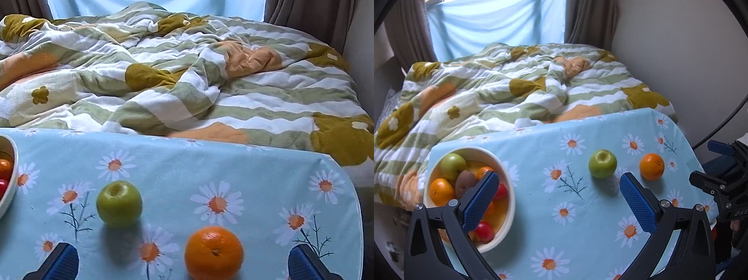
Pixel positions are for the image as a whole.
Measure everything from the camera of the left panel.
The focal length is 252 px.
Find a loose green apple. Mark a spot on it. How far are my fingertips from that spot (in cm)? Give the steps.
Where the fingertips would meet: at (183, 244), depth ≈ 12.9 cm
Loose green apple: at (119, 202), depth ≈ 25.1 cm
Ahead = object depth - fingertip depth = 25.1 - 12.9 = 12.2 cm
Right of the fingertips ≈ -6.4 cm
Down from the fingertips ≈ -0.9 cm
Straight-line distance = sqrt(ahead^2 + right^2 + down^2) = sqrt(12.2^2 + (-6.4)^2 + (-0.9)^2) = 13.8 cm
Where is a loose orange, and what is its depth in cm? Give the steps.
Location: (212, 255)
Edges: (184, 255), (243, 255)
Size in the image = 243 - 184 = 59 px
Real size ≈ 5.6 cm
Distance = focal length * real size / size in the image = 252 * 5.6 / 59 = 23.9 cm
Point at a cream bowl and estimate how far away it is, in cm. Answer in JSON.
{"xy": [10, 186], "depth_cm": 28.1}
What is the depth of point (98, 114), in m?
0.647
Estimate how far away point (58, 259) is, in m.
0.094
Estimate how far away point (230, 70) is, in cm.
72.8
